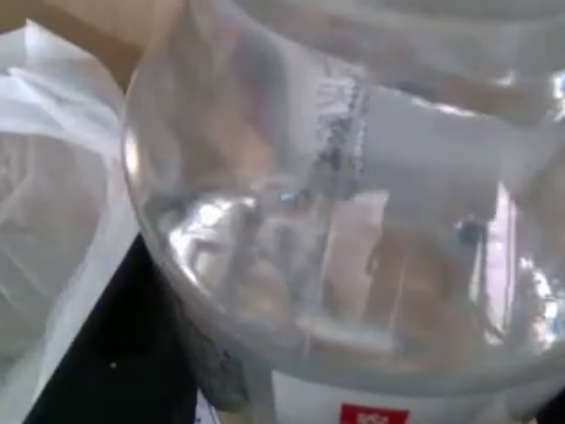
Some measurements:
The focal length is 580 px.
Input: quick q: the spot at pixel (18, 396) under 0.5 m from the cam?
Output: Yep.
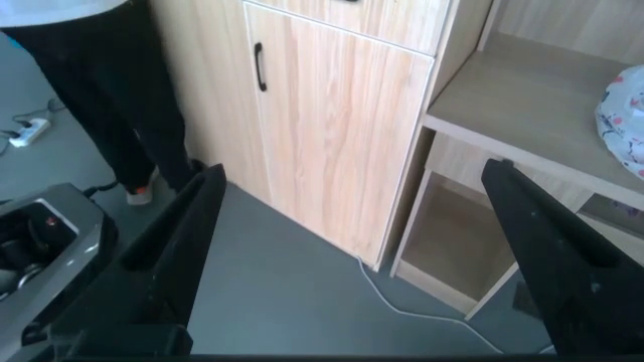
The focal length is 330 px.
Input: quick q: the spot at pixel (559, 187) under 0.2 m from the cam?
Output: Nope.
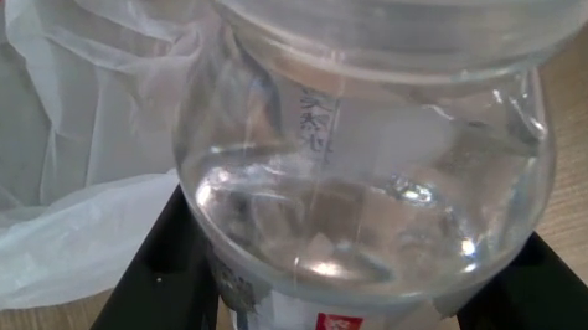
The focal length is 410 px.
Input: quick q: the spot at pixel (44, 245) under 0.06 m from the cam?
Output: Nope.
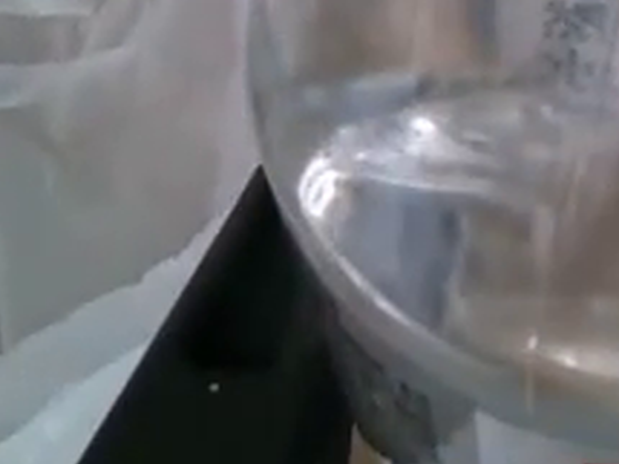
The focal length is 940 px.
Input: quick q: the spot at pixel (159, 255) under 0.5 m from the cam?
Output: Yep.
